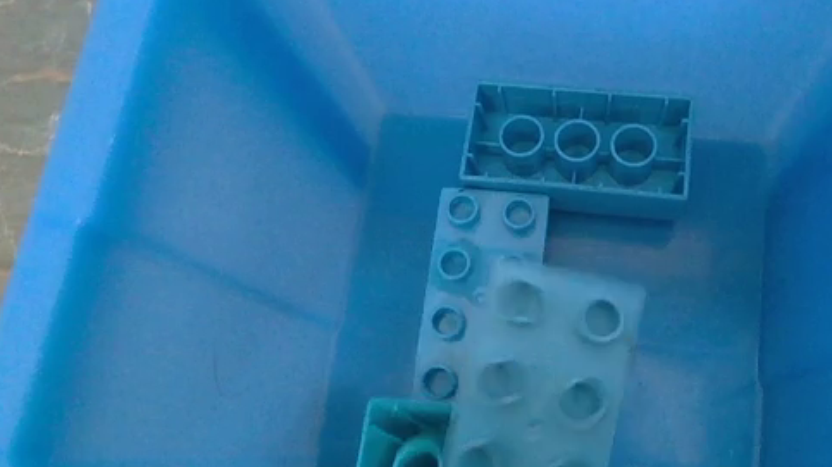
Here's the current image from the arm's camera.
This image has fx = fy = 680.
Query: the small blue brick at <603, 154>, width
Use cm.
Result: 3.3 cm
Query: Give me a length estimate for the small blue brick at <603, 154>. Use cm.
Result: 6.3 cm
